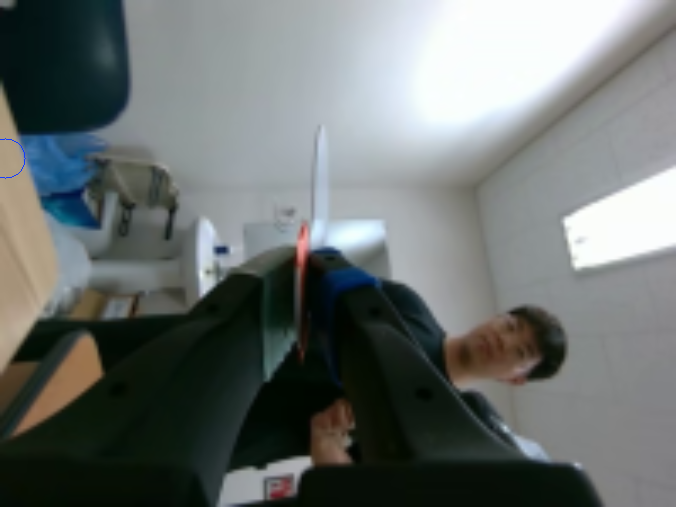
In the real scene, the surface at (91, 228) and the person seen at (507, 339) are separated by 2.07 m, point to point.
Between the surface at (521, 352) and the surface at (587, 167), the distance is 1.38 m.
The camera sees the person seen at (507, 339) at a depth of 0.90 m.
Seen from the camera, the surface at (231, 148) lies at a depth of 2.11 m.
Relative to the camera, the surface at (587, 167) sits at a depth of 1.88 m.
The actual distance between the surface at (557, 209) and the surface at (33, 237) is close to 2.18 m.
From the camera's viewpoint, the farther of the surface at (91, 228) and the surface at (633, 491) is the surface at (91, 228).
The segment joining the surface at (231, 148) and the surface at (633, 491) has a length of 2.44 m.
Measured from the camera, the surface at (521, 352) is 0.89 m away.
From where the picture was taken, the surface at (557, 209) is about 2.10 m away.
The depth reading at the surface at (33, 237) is 0.51 m.
